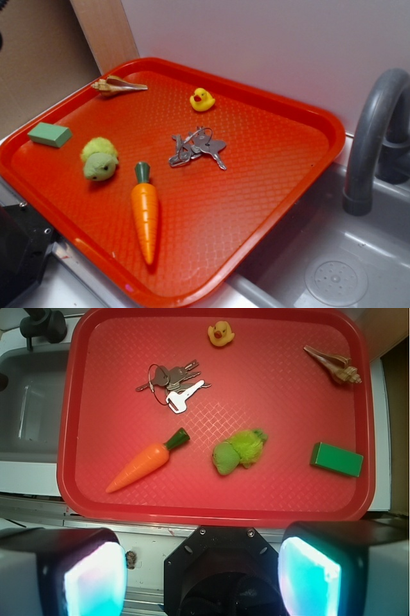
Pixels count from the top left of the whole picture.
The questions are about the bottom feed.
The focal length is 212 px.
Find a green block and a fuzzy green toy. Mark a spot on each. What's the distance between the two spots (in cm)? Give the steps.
Green block: at (337, 459), depth ≈ 25.6 cm
Fuzzy green toy: at (238, 449), depth ≈ 25.5 cm
Gap across the image ≈ 12.6 cm
Depth gap = 25.6 − 25.5 = 0.1 cm
Total distance = √(gap across the image² + depth gap²) = √(12.6² + 0.1²) = 12.6 cm
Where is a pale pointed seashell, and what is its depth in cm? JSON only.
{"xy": [333, 365], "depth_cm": 26.8}
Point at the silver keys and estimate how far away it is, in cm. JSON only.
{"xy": [171, 385], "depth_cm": 27.9}
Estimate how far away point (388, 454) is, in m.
0.264
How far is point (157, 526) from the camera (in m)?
0.270
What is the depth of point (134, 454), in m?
0.279
